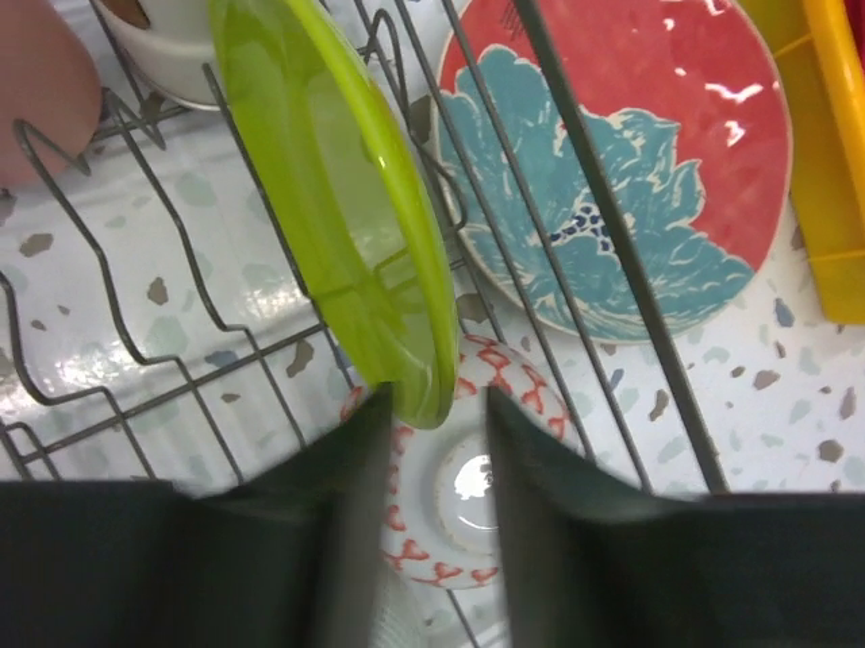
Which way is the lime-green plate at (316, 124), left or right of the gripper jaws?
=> left
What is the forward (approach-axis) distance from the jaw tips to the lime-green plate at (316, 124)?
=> 62 mm
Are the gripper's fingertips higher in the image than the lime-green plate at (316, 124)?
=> no
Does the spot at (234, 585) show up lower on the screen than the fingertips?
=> yes
